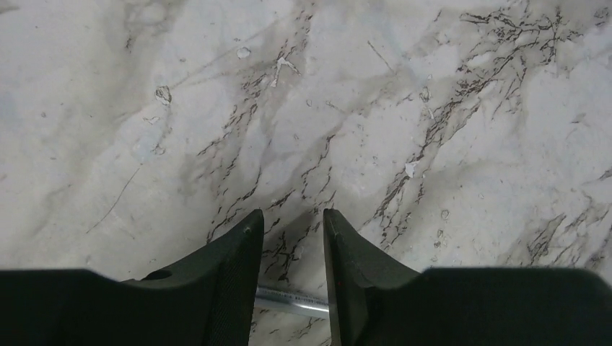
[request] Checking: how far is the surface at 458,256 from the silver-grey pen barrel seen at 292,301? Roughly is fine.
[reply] It's about 4 inches.
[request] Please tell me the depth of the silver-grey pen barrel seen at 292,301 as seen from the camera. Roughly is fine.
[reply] I'd estimate 7 inches.
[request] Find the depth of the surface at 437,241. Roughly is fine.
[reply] 7 inches, roughly.
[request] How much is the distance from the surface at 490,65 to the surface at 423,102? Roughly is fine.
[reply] Looks like 2 inches.
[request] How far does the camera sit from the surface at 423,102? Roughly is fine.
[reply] Approximately 7 inches.
